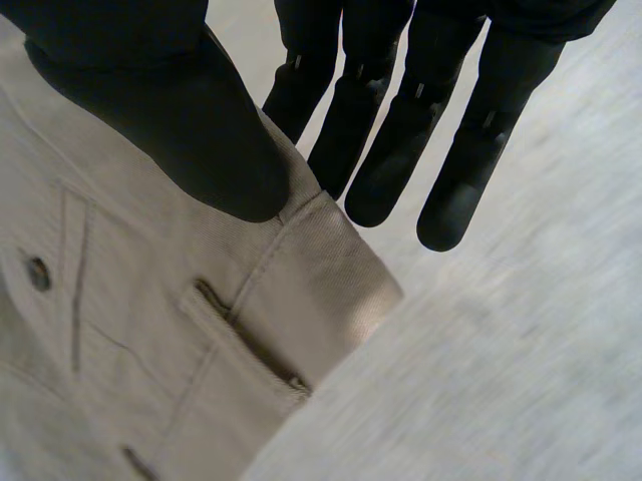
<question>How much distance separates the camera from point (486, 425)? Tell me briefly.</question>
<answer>About 19.2 inches from the camera.</answer>
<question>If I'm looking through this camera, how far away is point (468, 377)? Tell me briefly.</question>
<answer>It's 20.0 inches away.</answer>
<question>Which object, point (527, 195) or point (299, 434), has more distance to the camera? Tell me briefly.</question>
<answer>Point (527, 195), it's more distant.</answer>
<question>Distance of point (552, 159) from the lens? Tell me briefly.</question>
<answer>The depth is 24.2 inches.</answer>
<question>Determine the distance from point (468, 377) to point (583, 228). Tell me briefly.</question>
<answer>Roughly 11.1 inches in a straight line.</answer>
